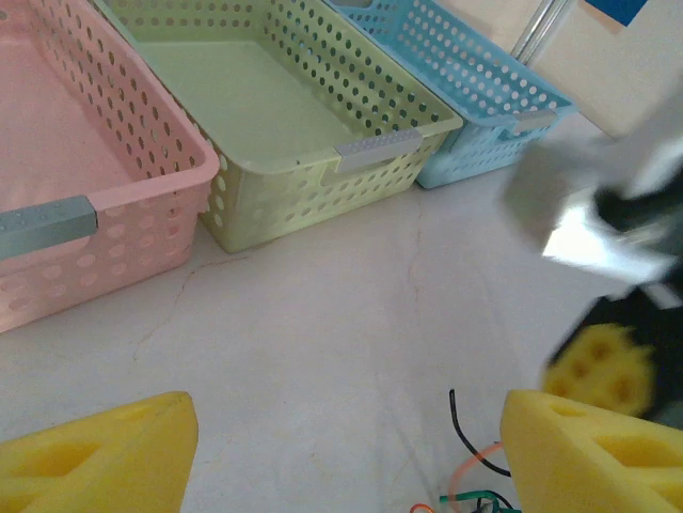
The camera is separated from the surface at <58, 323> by 8.4 in.
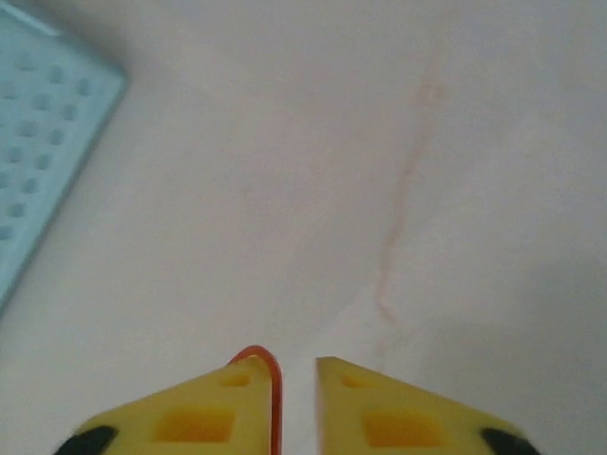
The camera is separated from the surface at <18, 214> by 9.2 in.
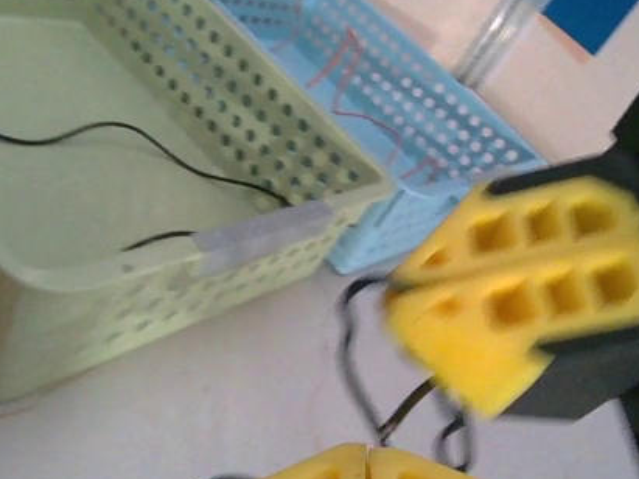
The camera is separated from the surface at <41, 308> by 7.6 in.
